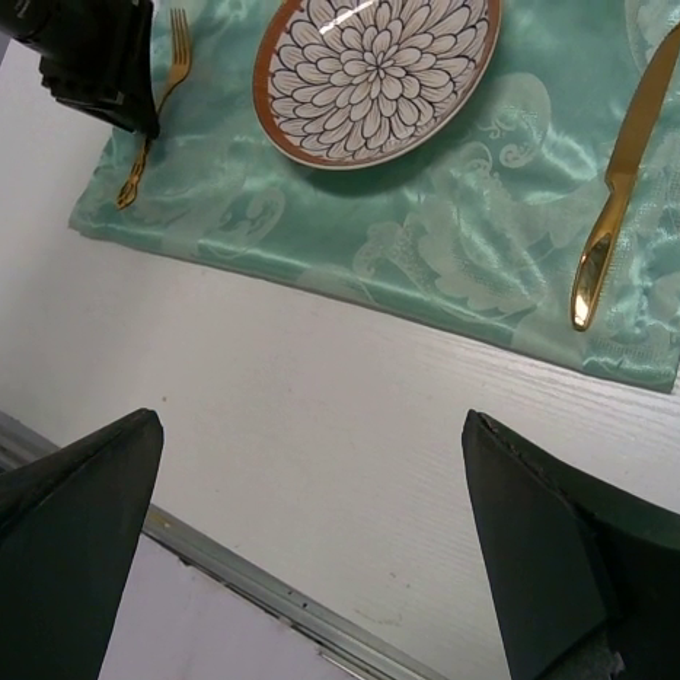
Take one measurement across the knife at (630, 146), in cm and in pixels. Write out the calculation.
True span ≈ 20.3 cm
Endpoints: (573, 324), (667, 35)
Span in pixels = sqrt((667 - 573)^2 + (324 - 35)^2) = 304 px
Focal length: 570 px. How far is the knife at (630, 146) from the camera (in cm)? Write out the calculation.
Depth = focal length * true span / span in pixels = 570 * 20.3 / 304 = 38.1 cm
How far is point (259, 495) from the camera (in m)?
0.444
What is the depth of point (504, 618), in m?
0.114
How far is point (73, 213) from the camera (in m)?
0.596
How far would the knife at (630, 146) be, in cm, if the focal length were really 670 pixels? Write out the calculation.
Depth = focal length * true span / span in pixels = 670 * 20.3 / 304 = 44.7 cm
